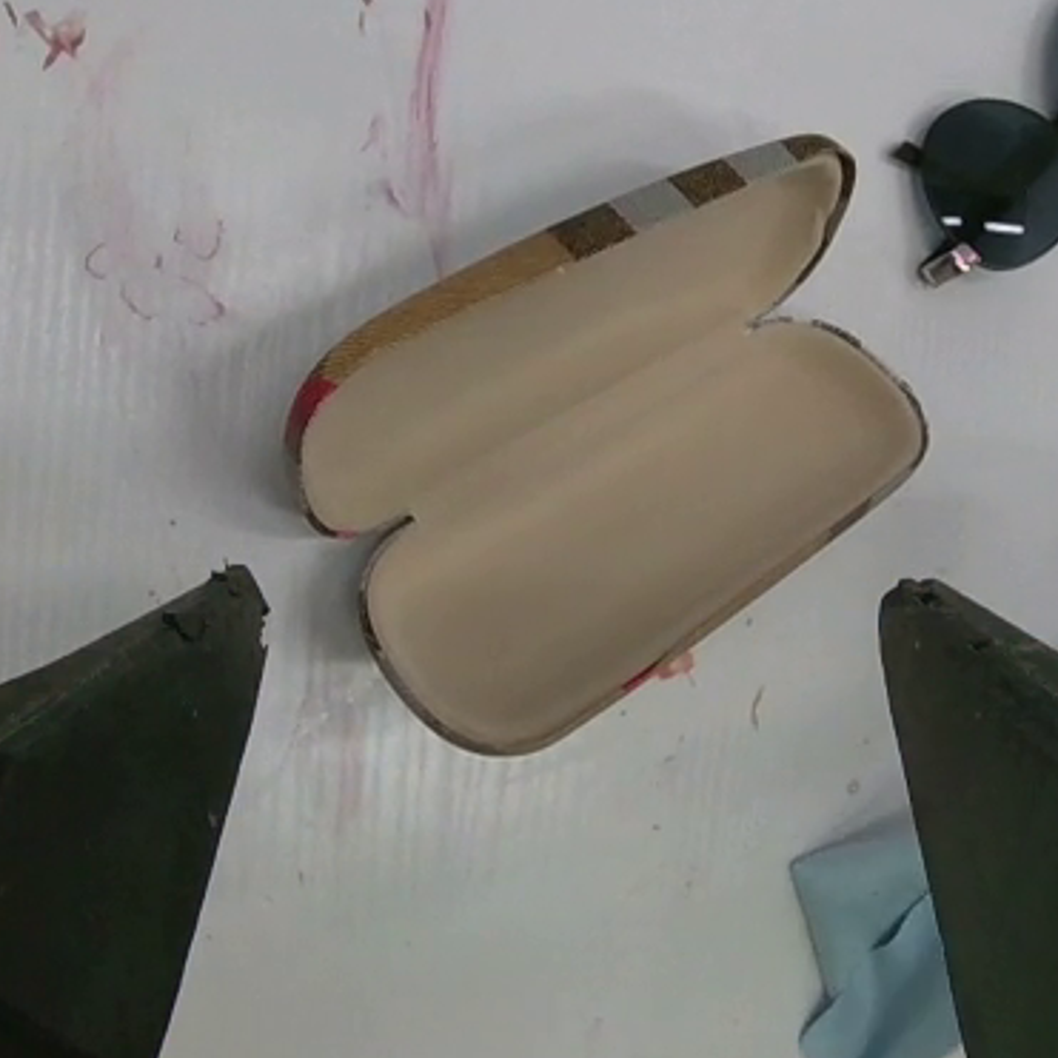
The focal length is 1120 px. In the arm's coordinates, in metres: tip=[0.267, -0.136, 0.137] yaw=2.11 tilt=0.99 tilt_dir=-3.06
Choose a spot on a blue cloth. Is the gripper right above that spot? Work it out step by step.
Blue cloth: pixel (885, 1022)
Spot straight below the gripper: (289, 536)
Error right in the image: about 0.194 m
Error up in the image: about -0.171 m
Image right, in the arm's axes = (cos(yaw), sin(yaw)) = (cos(2.11), sin(2.11)) = (-0.513, 0.858)
Image up, in the arm's axes = (-sin(yaw), cos(yaw)) = (-0.858, -0.513)
Move = error right * image right + error up * image up = 0.194 * (-0.513, 0.858) + (-0.171) * (-0.858, -0.513) = (0.047, 0.254) m
New position = tip + move = (0.267, -0.136) + (0.047, 0.254) = (0.314, 0.118) m
Length of the move = sqrt(0.047^2 + 0.254^2) = 0.258 m
Lined up (within 0.02 m)? 0.258 >= 0.02, so no
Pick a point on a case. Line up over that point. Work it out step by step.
Case: pixel (588, 434)
Spot straight below the gripper: (289, 536)
Error right in the image: about 0.077 m
Error up in the image: about 0.022 m
Image right, in the arm's axes = (cos(yaw), sin(yaw)) = (cos(2.11), sin(2.11)) = (-0.513, 0.858)
Image up, in the arm's axes = (-sin(yaw), cos(yaw)) = (-0.858, -0.513)
Move = error right * image right + error up * image up = 0.077 * (-0.513, 0.858) + 0.022 * (-0.858, -0.513) = (-0.058, 0.055) m
New position = tip + move = (0.267, -0.136) + (-0.058, 0.055) = (0.209, -0.081) m
Length of the move = sqrt((-0.058)^2 + 0.055^2) = 0.080 m
Lined up before moving (within 0.02 m)? 0.080 >= 0.02, so no
